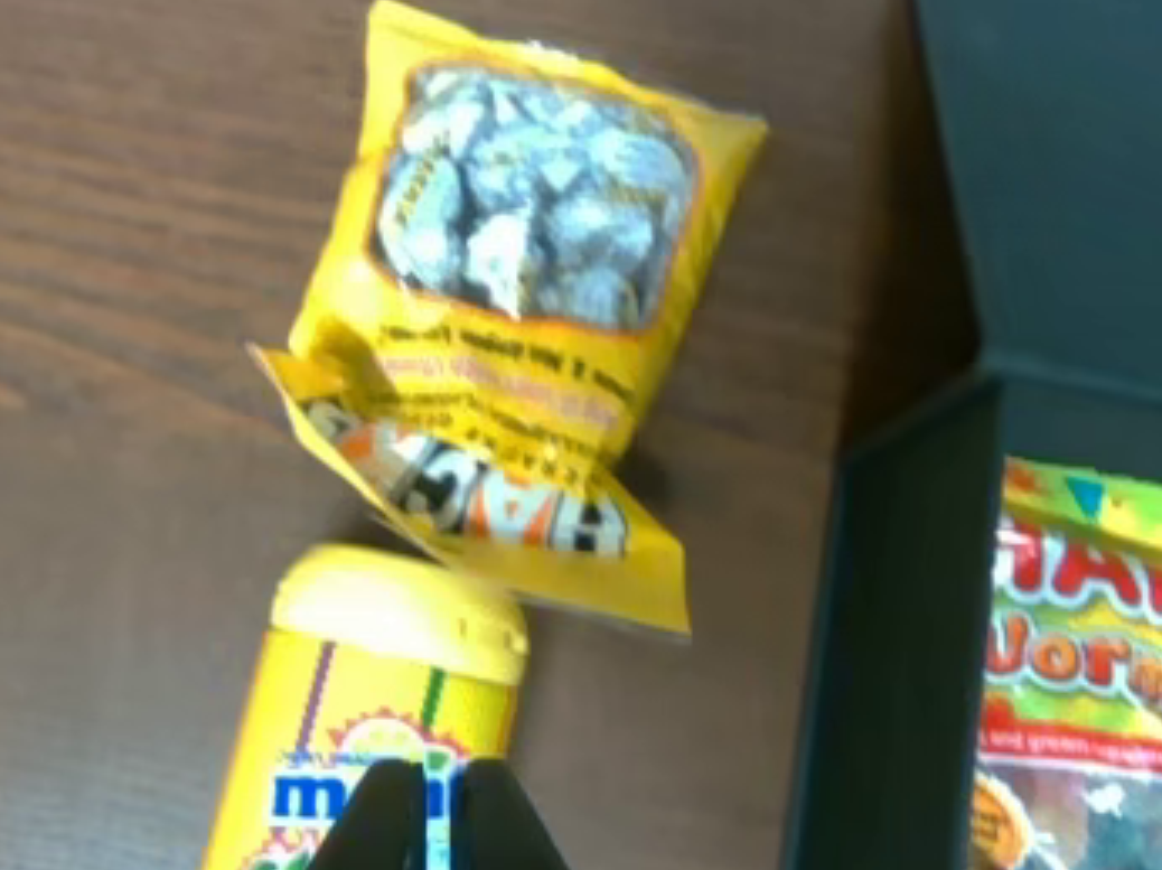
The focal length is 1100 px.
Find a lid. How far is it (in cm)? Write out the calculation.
Position in the image: (391, 602)
Edge pixels: (283, 578), (524, 638)
Size in pixels = √((524 − 283)² + (638 − 578)²) = 248 px
Real size ≈ 5.2 cm
Distance = focal length × real size ÷ size in pixels = 1100 × 5.2 ÷ 248 = 23.1 cm
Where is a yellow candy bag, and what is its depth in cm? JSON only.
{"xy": [539, 193], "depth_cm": 26.6}
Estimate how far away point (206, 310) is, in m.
0.29
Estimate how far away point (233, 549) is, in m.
0.28
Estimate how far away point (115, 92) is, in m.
0.31
